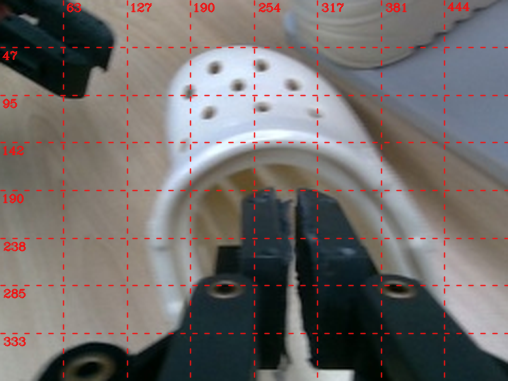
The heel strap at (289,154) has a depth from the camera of 4.5 inches.
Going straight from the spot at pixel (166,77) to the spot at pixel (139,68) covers 1.2 inches.
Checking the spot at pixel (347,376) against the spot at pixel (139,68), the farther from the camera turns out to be the spot at pixel (139,68).
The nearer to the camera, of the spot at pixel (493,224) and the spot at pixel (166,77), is the spot at pixel (493,224).
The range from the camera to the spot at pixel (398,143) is 9.4 inches.
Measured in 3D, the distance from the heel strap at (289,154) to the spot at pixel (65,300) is 7.4 inches.
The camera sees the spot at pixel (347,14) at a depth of 9.0 inches.
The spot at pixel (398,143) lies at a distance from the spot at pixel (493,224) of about 2.7 inches.
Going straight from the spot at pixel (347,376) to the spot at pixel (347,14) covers 7.3 inches.
